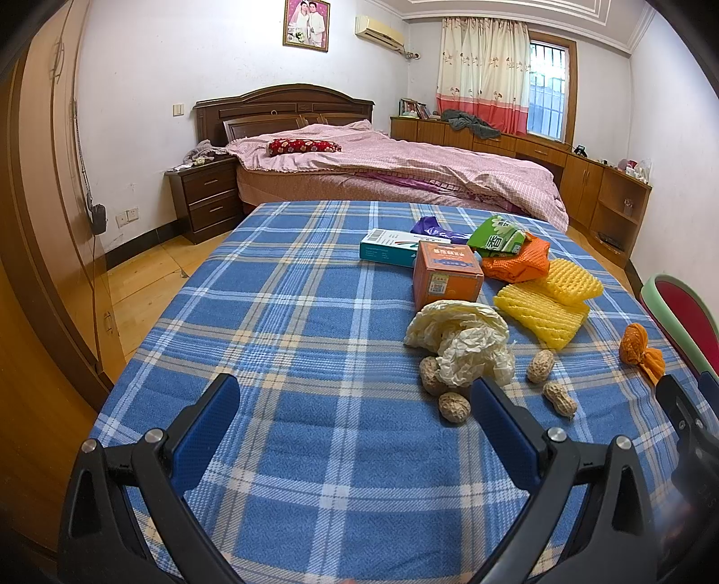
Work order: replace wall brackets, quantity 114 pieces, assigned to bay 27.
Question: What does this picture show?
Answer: A gripper reaches over a blue plaid surface holding walnuts, boxes, packets and crumpled wrapping, with a bed and wooden furniture in the room behind.

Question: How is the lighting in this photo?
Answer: Bright and fairly even.

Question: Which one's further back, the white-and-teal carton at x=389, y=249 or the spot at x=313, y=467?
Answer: the white-and-teal carton at x=389, y=249

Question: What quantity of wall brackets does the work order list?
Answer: The work order lists 114 pieces.

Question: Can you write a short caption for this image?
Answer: Assorted small items on a plaid cloth in a bedroom.

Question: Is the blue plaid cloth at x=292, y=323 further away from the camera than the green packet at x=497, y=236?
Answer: no

